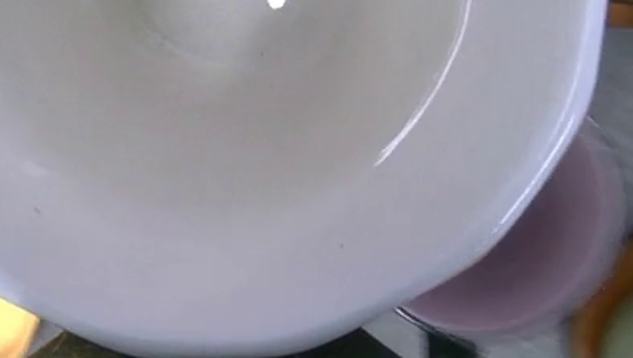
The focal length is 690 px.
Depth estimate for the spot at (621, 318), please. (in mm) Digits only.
327
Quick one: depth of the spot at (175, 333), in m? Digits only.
0.079
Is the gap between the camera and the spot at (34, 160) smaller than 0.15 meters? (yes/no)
Yes
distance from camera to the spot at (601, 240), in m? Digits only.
0.249
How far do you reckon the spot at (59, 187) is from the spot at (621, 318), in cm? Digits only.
30.1
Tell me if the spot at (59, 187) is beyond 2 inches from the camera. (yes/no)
Yes
